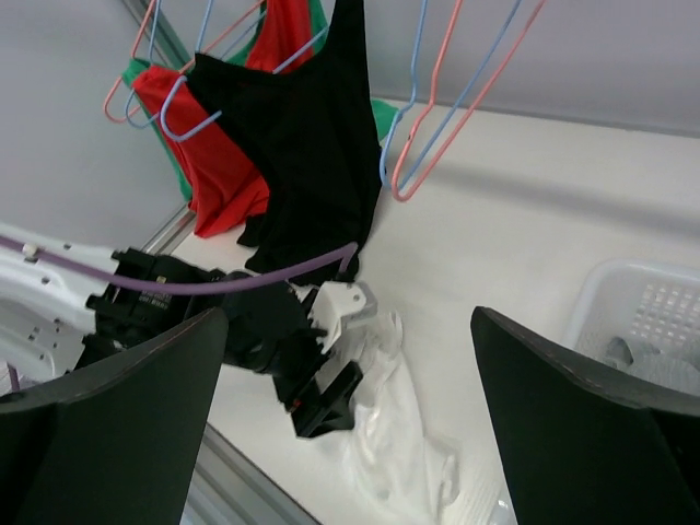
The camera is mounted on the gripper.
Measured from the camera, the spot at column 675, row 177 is 585 mm away.
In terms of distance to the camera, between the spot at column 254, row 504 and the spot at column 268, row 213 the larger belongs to the spot at column 268, row 213.
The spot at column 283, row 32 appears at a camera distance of 640 mm.
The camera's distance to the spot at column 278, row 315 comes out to 358 mm.
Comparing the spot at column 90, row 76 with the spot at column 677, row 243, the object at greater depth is the spot at column 90, row 76.
